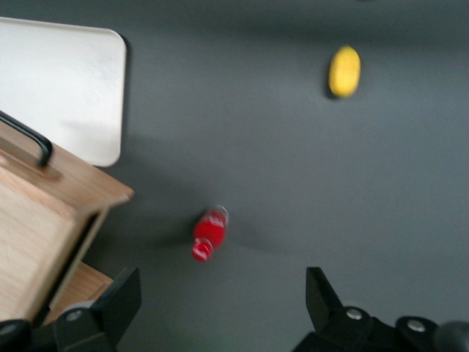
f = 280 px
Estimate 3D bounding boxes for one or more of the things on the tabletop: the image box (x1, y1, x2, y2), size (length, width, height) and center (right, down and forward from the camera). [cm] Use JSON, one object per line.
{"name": "red bottle", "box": [192, 205, 229, 262], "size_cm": [4.7, 4.5, 18.5], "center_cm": [-3.8, 9.0, 51.4]}

